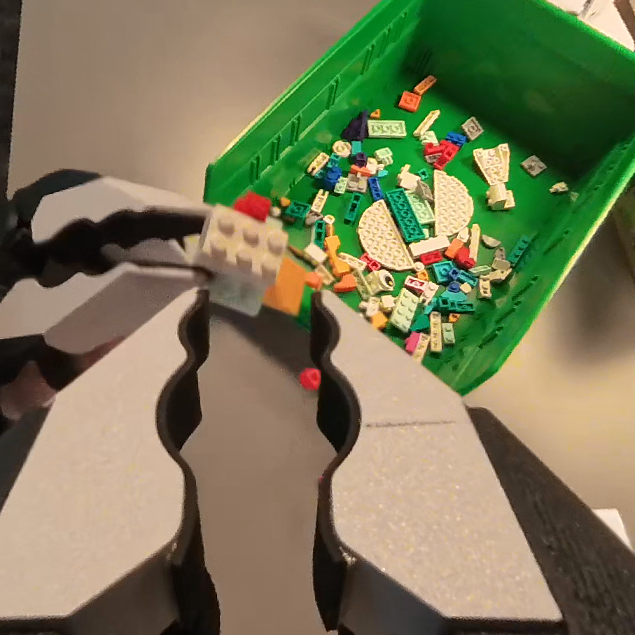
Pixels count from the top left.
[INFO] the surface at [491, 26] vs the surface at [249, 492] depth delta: 10.6cm.
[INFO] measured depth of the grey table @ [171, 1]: 53.6cm.
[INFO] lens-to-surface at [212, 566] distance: 35.2cm.
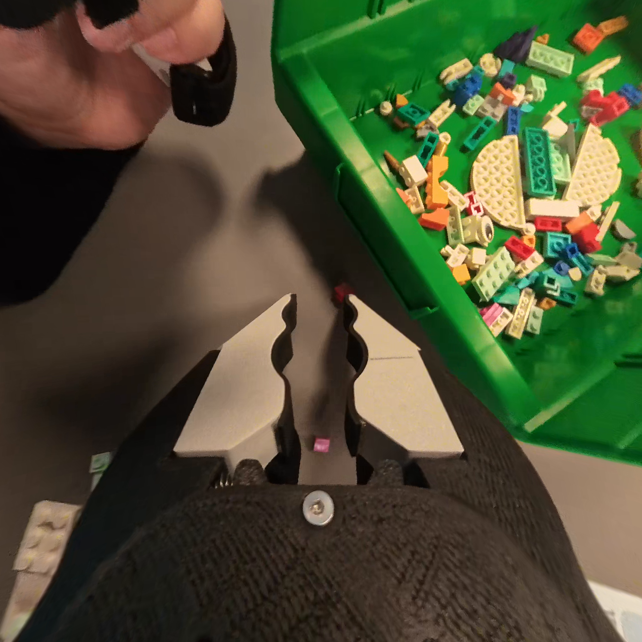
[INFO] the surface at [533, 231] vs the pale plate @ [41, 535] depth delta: 6.2cm.
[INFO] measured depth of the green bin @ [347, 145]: 12.1cm.
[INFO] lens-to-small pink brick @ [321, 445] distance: 14.6cm.
